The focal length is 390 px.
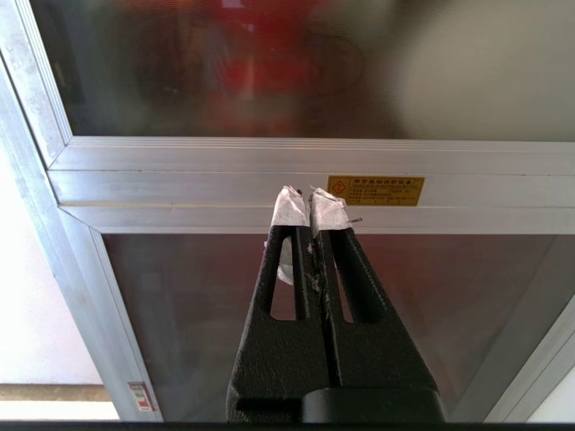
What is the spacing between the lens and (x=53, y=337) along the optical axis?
32.03 inches

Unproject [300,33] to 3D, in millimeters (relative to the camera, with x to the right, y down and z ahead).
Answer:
(9, -139, 295)

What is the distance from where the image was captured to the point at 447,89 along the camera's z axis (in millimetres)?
326

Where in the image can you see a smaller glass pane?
(225, 311)

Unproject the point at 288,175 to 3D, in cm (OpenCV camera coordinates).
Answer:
(0.0, -3.7, 35.4)

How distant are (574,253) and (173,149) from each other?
42.8 cm

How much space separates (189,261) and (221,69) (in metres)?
0.197

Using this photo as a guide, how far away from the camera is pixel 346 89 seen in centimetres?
32.1

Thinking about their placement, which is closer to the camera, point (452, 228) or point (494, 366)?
point (452, 228)

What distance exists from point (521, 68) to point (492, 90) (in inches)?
1.03

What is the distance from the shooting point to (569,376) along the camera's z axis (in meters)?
0.571

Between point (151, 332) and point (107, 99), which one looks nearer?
point (107, 99)

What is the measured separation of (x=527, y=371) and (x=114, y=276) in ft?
1.866

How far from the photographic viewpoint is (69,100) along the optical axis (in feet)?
1.027

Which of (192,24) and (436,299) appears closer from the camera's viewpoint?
(192,24)

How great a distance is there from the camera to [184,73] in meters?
0.309

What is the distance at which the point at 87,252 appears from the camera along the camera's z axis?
392 millimetres

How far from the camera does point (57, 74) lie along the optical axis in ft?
0.983
